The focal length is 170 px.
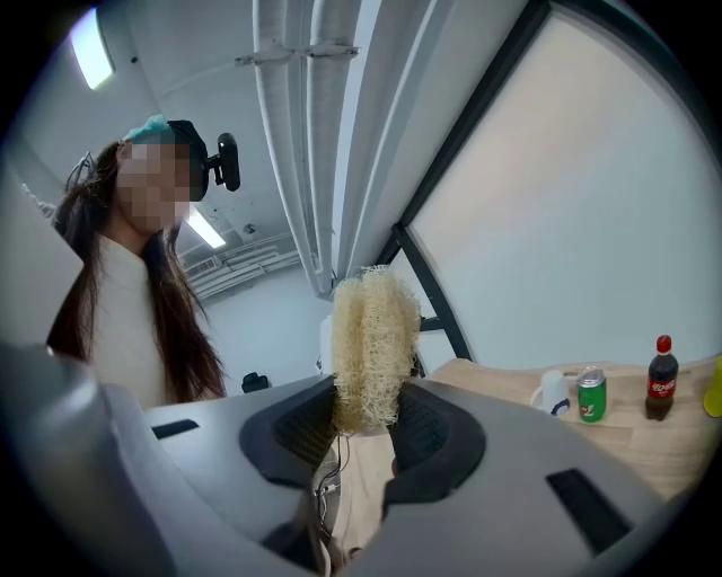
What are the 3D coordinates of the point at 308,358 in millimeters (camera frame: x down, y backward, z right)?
(1028, -2413, -817)

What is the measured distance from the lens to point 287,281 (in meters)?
2.81

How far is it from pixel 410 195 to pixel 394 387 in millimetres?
1227

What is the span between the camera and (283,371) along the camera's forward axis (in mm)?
2307

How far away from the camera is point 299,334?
2.54 meters

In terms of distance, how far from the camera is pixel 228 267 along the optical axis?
235.2 cm

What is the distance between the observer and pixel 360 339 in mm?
99

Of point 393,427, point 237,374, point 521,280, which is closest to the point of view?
point 393,427

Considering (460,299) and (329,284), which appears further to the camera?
(329,284)

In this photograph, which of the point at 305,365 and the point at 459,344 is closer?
the point at 459,344

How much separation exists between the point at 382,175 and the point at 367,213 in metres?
0.34

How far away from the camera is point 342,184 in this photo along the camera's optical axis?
994 mm

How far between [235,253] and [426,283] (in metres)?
2.86

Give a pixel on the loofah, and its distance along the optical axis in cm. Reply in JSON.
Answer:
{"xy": [370, 343], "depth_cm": 9.8}

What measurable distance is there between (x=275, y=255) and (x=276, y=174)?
2142 millimetres

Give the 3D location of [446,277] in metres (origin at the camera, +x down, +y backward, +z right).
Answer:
(-0.095, -1.167, 0.605)

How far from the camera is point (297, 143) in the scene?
2.772ft

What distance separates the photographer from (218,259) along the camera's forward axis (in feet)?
7.41
